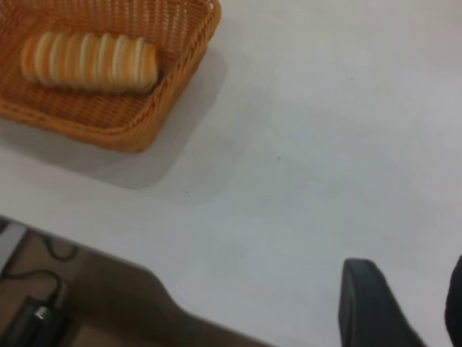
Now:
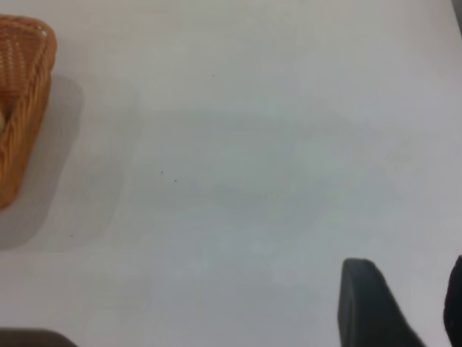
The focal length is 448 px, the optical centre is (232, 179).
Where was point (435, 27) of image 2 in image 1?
out of view
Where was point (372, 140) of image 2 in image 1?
out of view
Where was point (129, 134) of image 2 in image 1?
[259, 115]
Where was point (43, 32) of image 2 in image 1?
[211, 5]
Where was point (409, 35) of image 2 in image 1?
out of view
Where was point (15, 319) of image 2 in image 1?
[124, 251]
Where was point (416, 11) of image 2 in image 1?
out of view
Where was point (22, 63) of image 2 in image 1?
[185, 29]
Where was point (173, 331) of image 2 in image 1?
[256, 306]
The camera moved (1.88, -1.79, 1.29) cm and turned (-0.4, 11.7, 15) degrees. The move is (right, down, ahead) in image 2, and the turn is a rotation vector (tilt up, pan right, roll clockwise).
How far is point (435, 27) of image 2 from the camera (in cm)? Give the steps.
Match in image 1: out of view, so can't triangulate
Estimated depth ≈ 55.4 cm
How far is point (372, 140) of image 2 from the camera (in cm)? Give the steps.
Match in image 1: out of view, so can't triangulate
Estimated depth ≈ 47.5 cm
